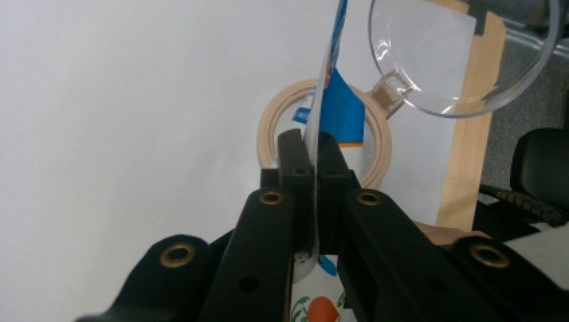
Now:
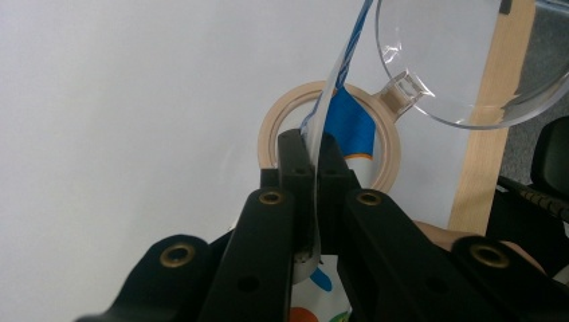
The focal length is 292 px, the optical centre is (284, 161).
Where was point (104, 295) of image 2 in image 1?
[93, 297]
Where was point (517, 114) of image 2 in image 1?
[495, 101]
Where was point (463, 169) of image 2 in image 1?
[448, 173]
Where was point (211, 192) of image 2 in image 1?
[207, 192]
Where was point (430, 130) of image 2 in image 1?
[416, 136]
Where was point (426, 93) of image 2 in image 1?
[414, 88]
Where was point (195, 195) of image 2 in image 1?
[191, 195]
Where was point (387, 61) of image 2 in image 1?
[378, 58]
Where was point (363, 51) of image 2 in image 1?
[353, 63]
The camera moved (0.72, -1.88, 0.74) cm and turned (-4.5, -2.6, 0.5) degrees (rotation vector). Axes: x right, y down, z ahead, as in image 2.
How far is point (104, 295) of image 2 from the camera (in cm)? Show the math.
In image 1: (93, 297)
Lens distortion: small
Without the rotation = (93, 297) rotated by (4.5, 2.6, -0.5) degrees = (118, 268)
Parallax in y = 268 - 295 = -27 px
Pixels from centre = 268 - 161 = 107 px
Depth = (focal length * move down - pixels from centre * move ahead) / parallax = (292 * (-1.88) - 107 * 0.74) / (-27) = (-548.96 - 79.18) / (-27) = -628.14 / (-27) = 23.3 cm
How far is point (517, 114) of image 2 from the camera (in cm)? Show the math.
In image 1: (495, 101)
Lens distortion: small
Without the rotation = (495, 101) rotated by (4.5, 2.6, -0.5) degrees = (520, 72)
Parallax in y = 72 - 114 = -42 px
Pixels from centre = 72 - 161 = -89 px
Depth = (focal length * move down - pixels from centre * move ahead) / parallax = (292 * (-1.88) - (-89) * 0.74) / (-42) = (-548.96 - (-65.86)) / (-42) = -483.1 / (-42) = 11.5 cm
